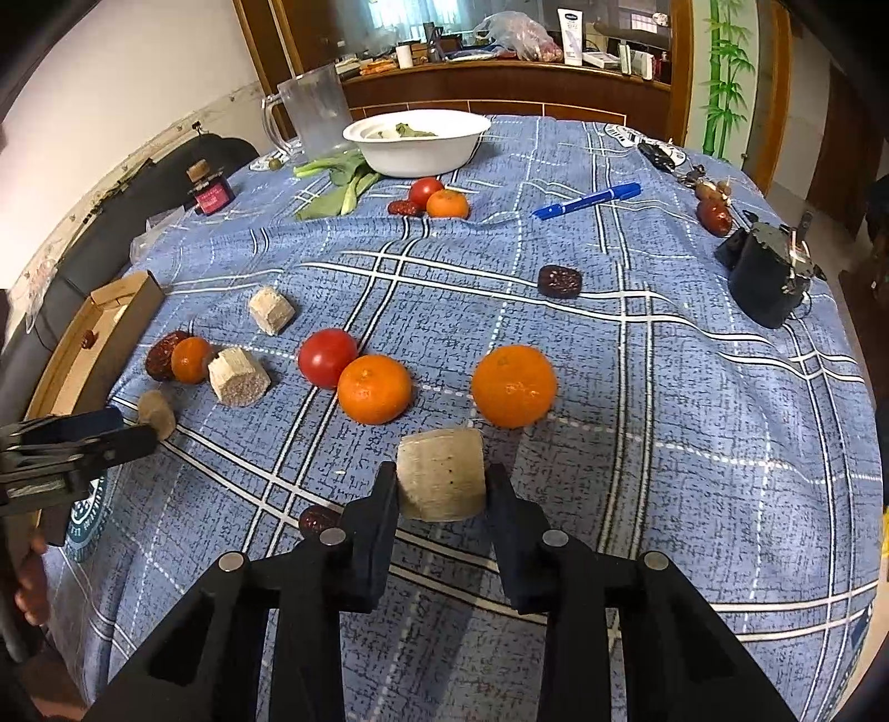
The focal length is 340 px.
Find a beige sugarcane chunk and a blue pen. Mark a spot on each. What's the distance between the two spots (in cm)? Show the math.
Beige sugarcane chunk: pixel (439, 465), depth ≈ 10.8 cm
Blue pen: pixel (625, 191), depth ≈ 24.2 cm
Gap across the image ≈ 26.3 cm
Depth gap = 24.2 - 10.8 = 13.4 cm
Straight-line distance = sqrt(gap across the image^2 + depth gap^2) = sqrt(26.3^2 + 13.4^2) = 29.5 cm
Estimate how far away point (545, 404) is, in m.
0.13
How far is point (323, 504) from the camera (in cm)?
14.1
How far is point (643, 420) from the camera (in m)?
0.14
